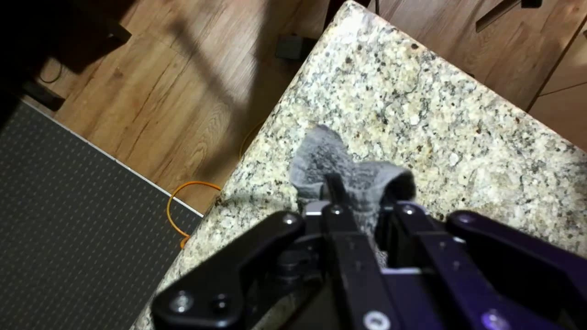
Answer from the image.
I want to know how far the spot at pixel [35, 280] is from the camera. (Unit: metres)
1.162
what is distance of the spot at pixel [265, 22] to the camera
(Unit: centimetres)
118.7
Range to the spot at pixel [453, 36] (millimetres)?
1193
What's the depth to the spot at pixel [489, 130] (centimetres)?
33.7
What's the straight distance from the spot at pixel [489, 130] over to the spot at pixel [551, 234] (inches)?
4.8
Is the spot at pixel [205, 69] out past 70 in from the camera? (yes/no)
no
